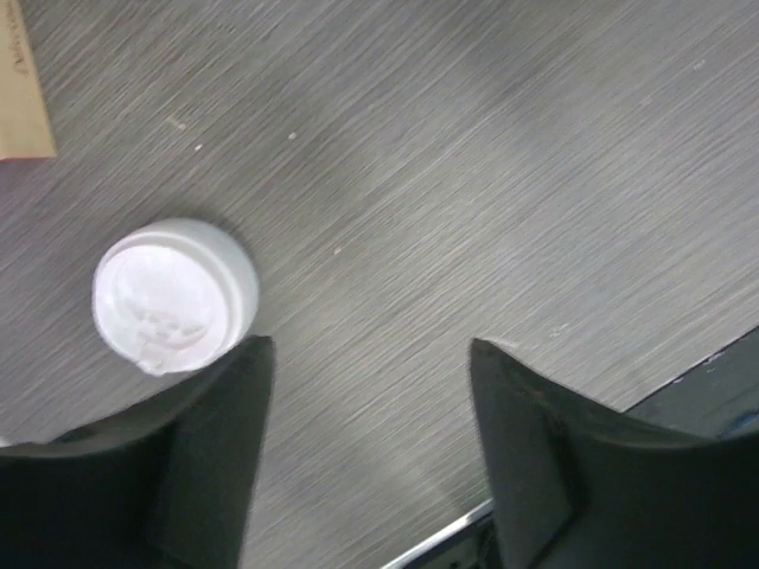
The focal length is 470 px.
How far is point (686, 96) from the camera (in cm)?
27.2
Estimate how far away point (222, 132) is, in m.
0.271
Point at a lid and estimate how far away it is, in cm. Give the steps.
Location: (161, 308)
Endpoints: (93, 309), (229, 309)
Span in pixels = 229 - 93 = 136 px
Real span ≈ 7.8 cm
Depth = focal length · real span / span in pixels = 470 · 7.8 / 136 = 27.0 cm
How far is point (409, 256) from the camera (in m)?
0.294
